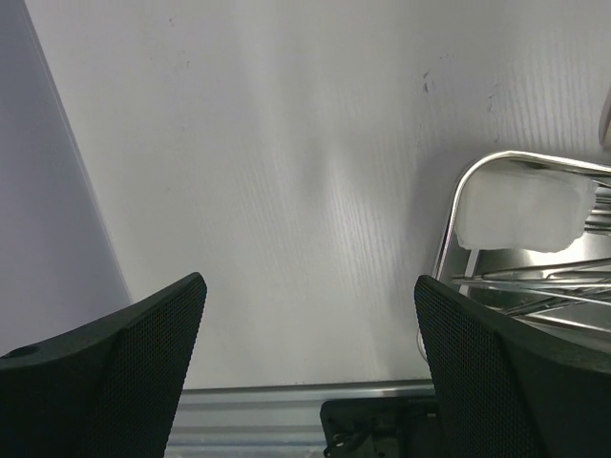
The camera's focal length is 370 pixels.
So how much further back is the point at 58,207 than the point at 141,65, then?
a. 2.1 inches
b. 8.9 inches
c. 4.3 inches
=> a. 2.1 inches
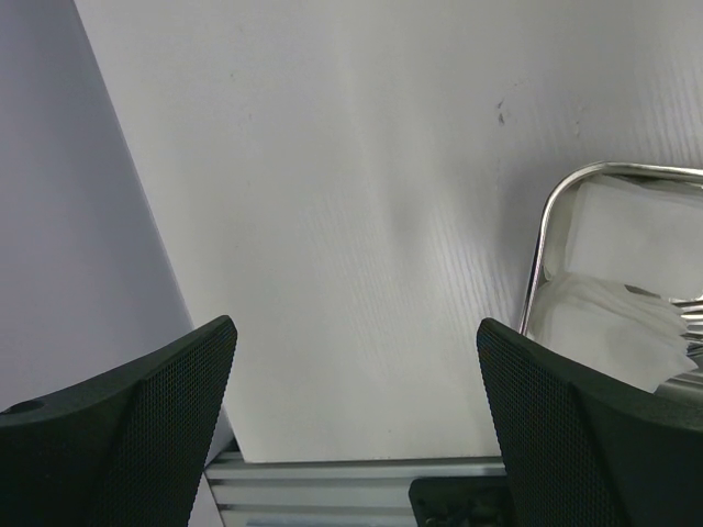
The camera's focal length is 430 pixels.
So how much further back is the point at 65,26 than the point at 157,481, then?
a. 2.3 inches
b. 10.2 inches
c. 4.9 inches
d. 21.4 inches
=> b. 10.2 inches
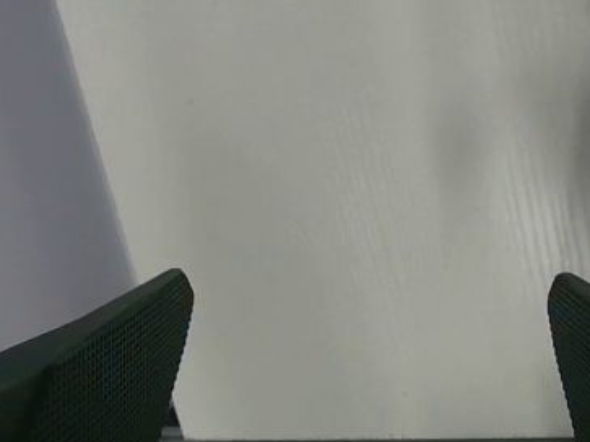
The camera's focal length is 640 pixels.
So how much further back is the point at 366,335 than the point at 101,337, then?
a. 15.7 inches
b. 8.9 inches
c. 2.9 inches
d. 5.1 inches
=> b. 8.9 inches
